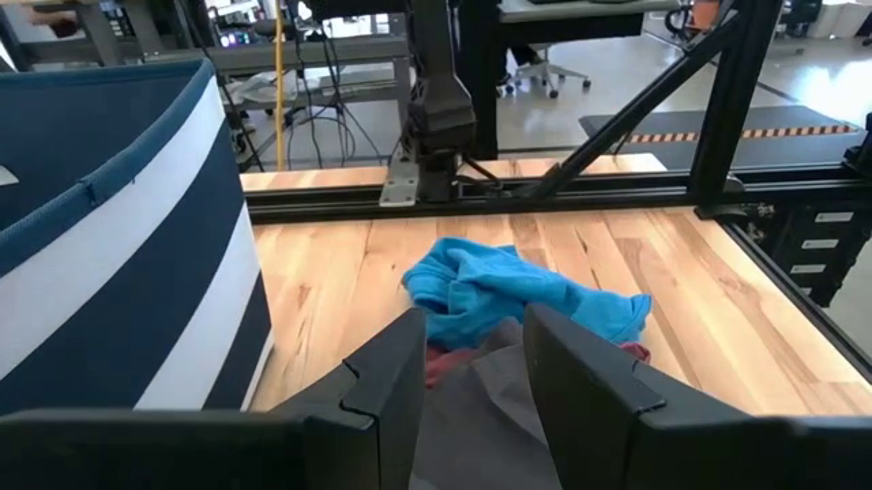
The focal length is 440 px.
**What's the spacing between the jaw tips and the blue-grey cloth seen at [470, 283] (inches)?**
The gap is 10.6in.

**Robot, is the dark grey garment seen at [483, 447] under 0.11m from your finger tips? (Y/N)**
N

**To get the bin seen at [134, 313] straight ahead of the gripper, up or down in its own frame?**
You'd move down.

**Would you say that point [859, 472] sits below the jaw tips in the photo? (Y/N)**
Y.

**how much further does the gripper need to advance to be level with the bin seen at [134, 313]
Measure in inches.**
Roughly 3.1in.

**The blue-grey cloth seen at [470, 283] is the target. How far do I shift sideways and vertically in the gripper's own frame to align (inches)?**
Go 0.6in right and 4.0in down.

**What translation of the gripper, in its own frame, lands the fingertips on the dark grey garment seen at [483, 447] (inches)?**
Shift 0.6in right, 5.5in down and 4.1in forward.

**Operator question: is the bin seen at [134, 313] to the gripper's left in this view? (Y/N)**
Y

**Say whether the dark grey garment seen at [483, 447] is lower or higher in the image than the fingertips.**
The dark grey garment seen at [483, 447] is lower in the image.

